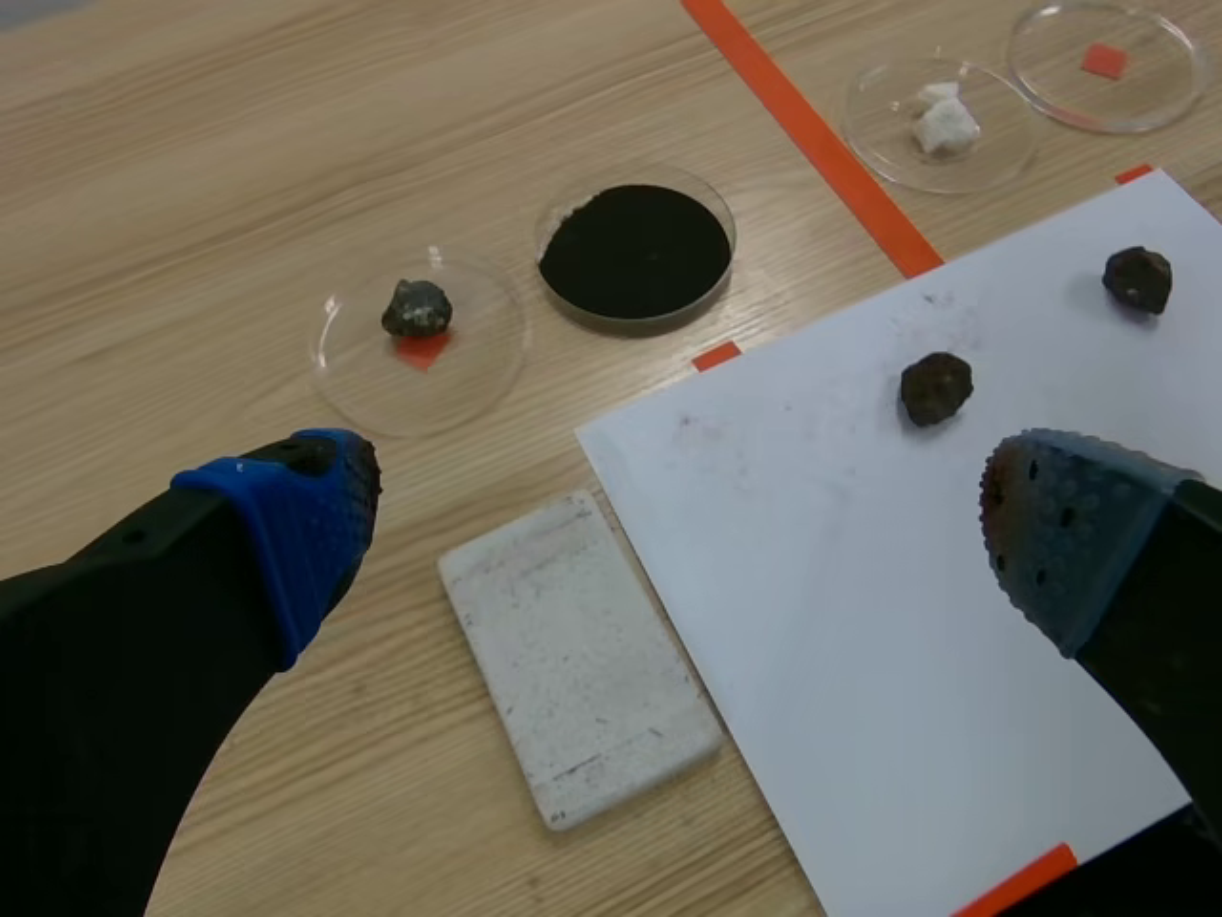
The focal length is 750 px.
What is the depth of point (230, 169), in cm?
37.6
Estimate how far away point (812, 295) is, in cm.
32.3
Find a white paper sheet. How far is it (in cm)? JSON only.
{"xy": [898, 614], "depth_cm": 26.2}
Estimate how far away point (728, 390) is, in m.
0.305
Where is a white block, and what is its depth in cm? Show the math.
Location: (577, 656)
Endpoints: (506, 523), (641, 791)
Size in pixels = sqrt((641 - 506)^2 + (791 - 523)^2) = 300 px
Actual size ≈ 10.1 cm
Depth = focal length * actual size / size in pixels = 750 * 10.1 / 300 = 25.2 cm
